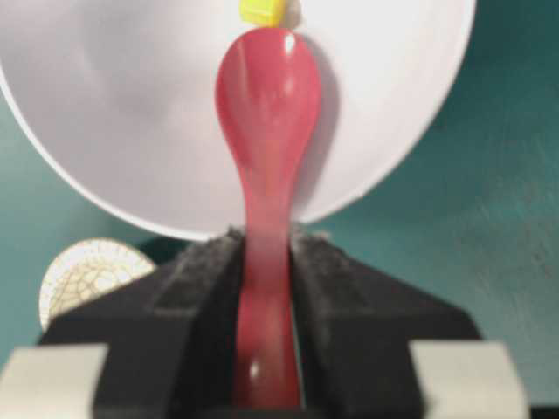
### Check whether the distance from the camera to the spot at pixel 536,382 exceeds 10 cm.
Yes.

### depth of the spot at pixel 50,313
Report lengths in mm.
235 mm.

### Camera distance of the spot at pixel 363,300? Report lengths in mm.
93 mm.

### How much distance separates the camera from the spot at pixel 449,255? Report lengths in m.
0.225 m.

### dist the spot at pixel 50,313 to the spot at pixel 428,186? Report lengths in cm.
16.2 cm.

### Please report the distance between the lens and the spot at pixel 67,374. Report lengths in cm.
7.3 cm.

